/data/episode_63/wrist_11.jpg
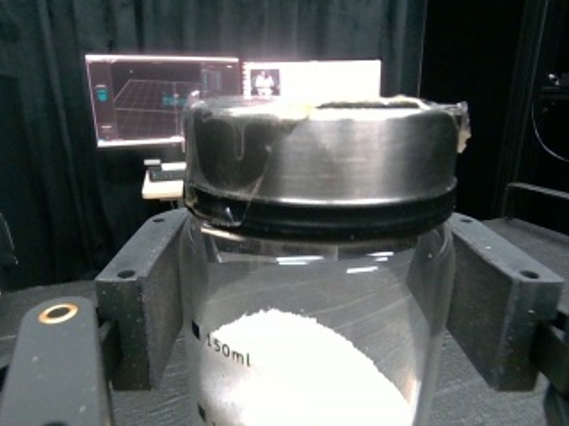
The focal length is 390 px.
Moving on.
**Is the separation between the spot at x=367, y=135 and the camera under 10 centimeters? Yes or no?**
Yes.

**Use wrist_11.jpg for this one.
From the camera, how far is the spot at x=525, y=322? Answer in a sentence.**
The depth is 8 centimeters.

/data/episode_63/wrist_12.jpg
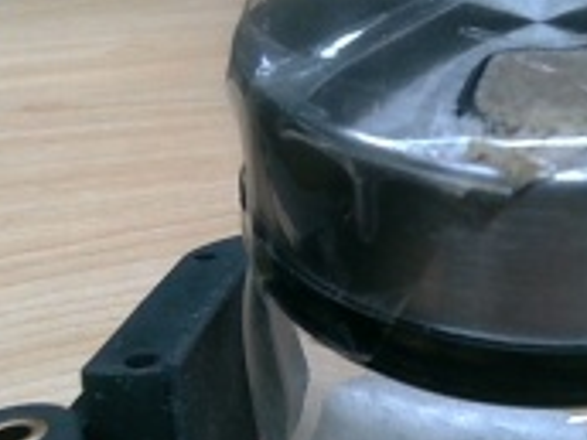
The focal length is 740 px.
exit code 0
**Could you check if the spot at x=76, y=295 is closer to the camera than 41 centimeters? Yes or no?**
Yes.

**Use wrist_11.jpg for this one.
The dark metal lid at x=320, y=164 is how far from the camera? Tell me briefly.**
Estimated at 6 centimeters.

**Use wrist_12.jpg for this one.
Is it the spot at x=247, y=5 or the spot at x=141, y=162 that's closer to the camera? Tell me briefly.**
the spot at x=141, y=162

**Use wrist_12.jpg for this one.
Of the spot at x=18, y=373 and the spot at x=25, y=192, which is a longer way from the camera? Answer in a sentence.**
The spot at x=25, y=192 lies farther out.

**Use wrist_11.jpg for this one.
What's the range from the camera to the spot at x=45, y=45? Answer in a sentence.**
That's 177 centimeters.

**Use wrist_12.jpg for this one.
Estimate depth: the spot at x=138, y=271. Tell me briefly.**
Maybe 21 centimeters.

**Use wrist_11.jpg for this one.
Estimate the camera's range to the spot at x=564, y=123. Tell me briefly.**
Looks like 117 centimeters.

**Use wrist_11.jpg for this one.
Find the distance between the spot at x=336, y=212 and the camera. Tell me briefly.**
Roughly 6 centimeters from the viewpoint.

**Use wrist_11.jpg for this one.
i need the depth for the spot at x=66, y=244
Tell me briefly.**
Roughly 200 centimeters from the viewpoint.

